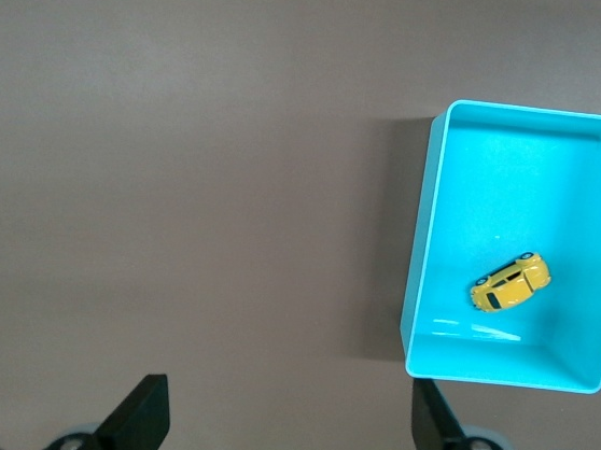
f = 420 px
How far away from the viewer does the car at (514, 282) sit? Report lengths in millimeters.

537 millimeters

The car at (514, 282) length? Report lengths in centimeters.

10.5 centimeters

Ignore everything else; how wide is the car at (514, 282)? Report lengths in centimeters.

5.0 centimeters

